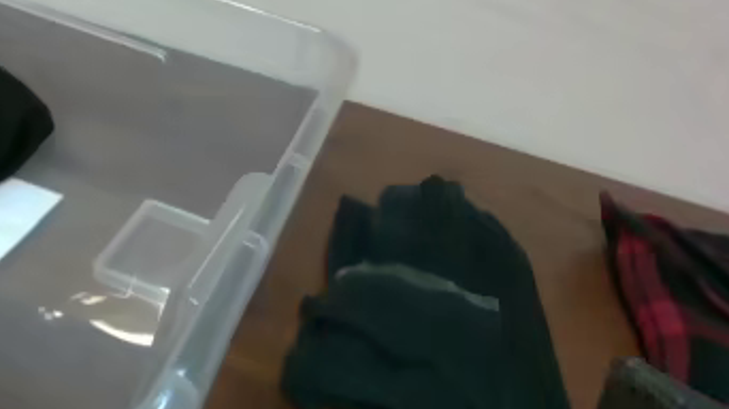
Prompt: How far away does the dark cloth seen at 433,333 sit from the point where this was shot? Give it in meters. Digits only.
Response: 0.339

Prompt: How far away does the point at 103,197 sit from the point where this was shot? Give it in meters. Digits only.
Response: 0.383

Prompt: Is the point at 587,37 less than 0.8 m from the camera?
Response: yes

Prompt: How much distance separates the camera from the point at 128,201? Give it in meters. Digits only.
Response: 0.388

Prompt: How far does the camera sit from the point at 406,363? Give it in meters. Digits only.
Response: 0.321

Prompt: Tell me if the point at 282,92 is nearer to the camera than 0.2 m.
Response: no

